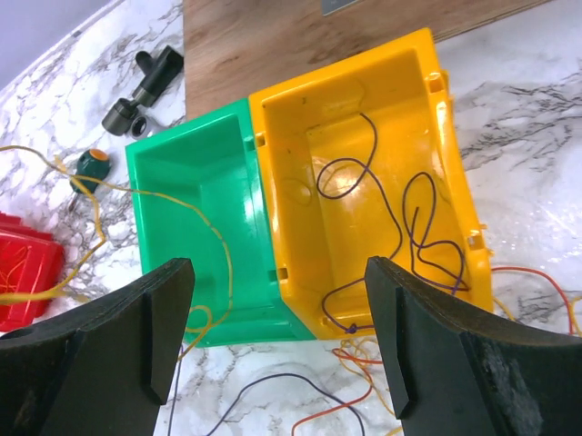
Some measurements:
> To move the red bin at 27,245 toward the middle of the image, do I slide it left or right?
right
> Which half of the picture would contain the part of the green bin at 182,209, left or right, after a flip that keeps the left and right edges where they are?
left
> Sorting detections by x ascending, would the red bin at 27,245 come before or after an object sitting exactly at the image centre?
before
